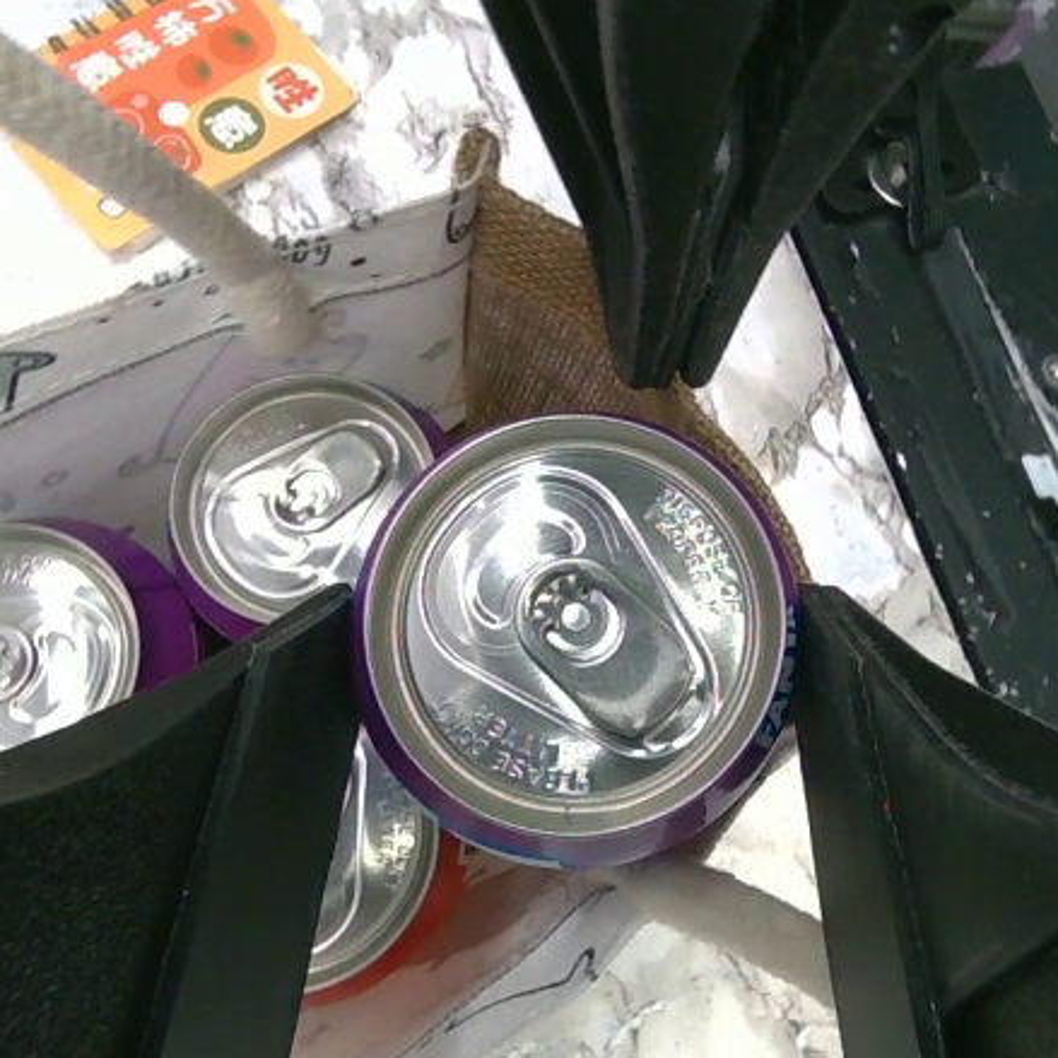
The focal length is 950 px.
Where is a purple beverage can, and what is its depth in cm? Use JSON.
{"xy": [577, 618], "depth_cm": 12.1}
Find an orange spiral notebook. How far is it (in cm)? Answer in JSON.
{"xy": [196, 59], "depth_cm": 33.6}
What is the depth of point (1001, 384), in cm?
36.0
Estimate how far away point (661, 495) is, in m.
0.126
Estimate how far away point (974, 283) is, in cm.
36.9
